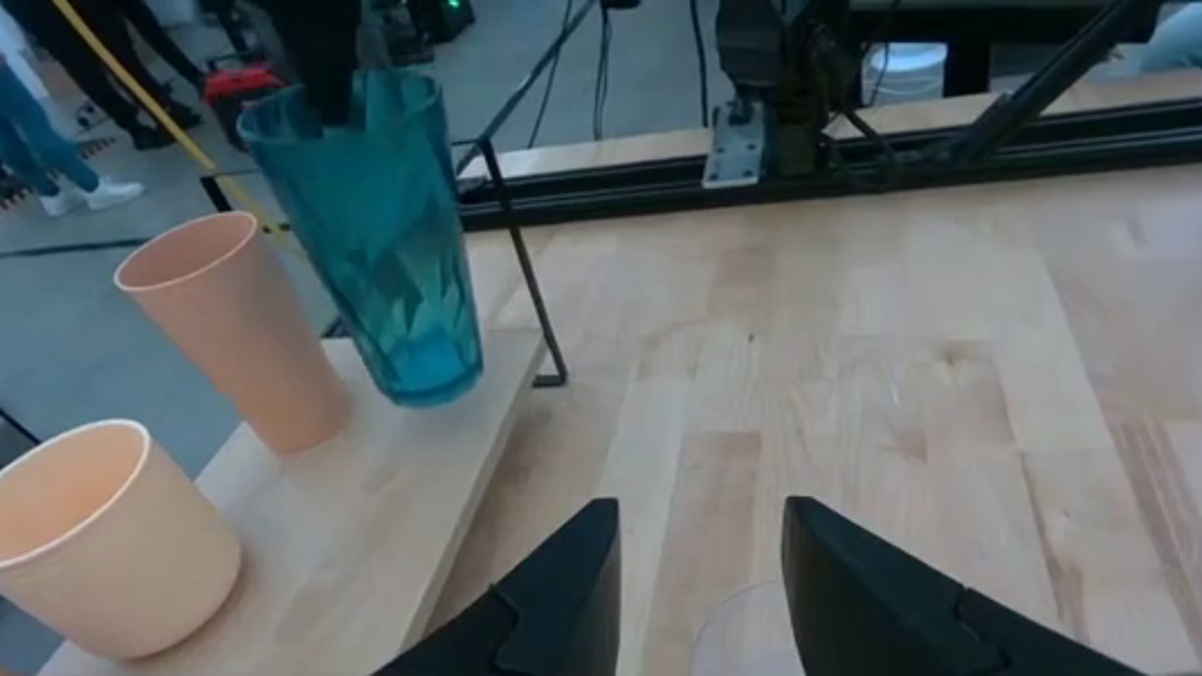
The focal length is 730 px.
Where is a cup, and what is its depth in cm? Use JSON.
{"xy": [88, 533], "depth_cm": 29.3}
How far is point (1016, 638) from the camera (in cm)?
6.4
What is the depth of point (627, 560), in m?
0.394
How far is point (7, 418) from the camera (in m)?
2.254
